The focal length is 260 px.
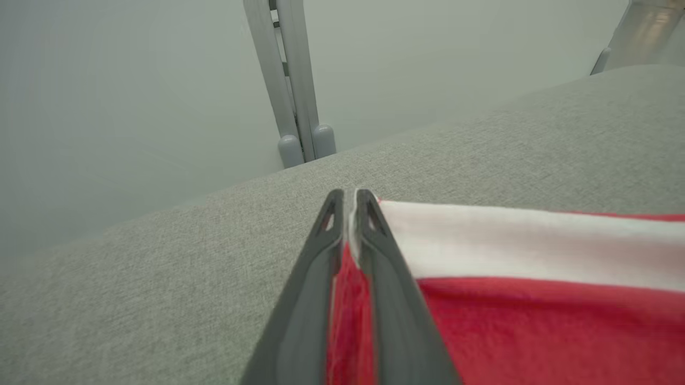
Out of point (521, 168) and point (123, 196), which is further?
point (123, 196)

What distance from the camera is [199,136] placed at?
0.396m

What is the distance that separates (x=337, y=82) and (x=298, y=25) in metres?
0.108

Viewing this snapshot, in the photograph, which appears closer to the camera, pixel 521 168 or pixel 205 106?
pixel 521 168

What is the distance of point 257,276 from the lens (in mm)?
122

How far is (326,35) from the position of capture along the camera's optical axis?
38.8cm

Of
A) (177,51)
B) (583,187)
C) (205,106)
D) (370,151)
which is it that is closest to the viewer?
(583,187)

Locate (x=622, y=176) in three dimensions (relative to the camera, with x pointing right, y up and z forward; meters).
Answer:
(0.174, 0.005, 0.153)

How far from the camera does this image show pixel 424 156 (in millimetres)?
194

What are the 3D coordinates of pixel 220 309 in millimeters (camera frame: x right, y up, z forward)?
(-52, -54, 110)

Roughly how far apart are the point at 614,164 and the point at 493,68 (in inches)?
19.06

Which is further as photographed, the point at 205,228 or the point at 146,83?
the point at 146,83

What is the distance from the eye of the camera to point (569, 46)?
61.7 cm

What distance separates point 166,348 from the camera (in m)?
0.099

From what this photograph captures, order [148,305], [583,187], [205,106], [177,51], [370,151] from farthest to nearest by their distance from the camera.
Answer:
[205,106], [177,51], [370,151], [583,187], [148,305]

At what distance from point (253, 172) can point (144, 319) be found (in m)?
0.381

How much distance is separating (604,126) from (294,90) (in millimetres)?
381

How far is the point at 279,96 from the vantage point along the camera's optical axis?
0.415 meters

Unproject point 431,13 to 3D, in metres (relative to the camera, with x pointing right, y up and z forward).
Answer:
(0.150, 0.289, 0.429)

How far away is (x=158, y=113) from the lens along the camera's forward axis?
0.354m

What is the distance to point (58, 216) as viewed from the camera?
1.218 feet

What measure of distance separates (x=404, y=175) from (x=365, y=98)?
0.341 meters

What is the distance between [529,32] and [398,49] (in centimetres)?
32.8
